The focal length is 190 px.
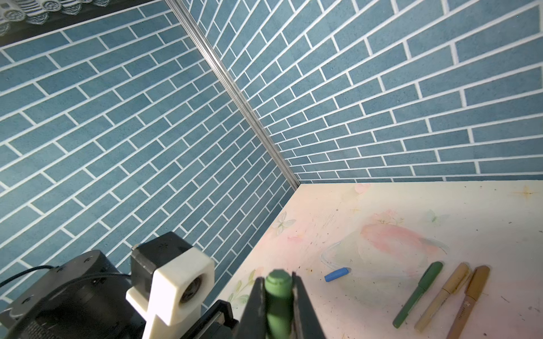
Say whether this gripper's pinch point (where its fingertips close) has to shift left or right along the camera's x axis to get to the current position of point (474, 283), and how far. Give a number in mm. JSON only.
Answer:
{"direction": "right", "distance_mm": 322}

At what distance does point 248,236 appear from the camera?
2.628ft

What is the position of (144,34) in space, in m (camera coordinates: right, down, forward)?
(-0.421, -0.430, 0.612)

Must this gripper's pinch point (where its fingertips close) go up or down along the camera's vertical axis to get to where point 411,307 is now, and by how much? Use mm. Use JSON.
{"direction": "down", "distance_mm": 162}

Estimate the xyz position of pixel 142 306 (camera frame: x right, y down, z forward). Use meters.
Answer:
(-0.084, 0.076, 0.120)

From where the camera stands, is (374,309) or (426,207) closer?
(374,309)

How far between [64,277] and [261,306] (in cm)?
16.9

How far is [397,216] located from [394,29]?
1.272 ft

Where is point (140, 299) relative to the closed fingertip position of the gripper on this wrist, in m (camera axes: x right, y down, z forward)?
(-0.086, 0.023, 0.028)

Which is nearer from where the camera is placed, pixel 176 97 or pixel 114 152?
pixel 114 152

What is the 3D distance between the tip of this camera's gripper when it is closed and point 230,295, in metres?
0.638

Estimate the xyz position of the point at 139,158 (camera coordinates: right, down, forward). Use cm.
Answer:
(-42.4, -5.7, 59.1)

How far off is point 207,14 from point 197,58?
136 millimetres

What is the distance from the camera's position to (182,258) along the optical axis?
0.120 metres

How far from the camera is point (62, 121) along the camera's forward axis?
1.629 feet

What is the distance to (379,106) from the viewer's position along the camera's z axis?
474 mm

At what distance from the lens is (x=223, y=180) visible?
747 mm

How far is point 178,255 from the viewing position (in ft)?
0.395

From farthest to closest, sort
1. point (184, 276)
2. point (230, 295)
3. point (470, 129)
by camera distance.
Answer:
point (230, 295), point (470, 129), point (184, 276)

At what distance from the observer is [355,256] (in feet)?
1.557

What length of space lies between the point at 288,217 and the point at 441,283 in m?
0.490

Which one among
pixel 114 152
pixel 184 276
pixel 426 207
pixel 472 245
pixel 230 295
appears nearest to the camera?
pixel 184 276

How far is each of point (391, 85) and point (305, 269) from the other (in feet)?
1.570

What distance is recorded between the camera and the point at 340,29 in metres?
0.418

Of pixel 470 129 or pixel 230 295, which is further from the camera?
pixel 230 295

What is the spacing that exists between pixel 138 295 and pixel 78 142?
0.610 metres

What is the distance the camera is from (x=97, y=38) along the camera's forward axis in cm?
54.4
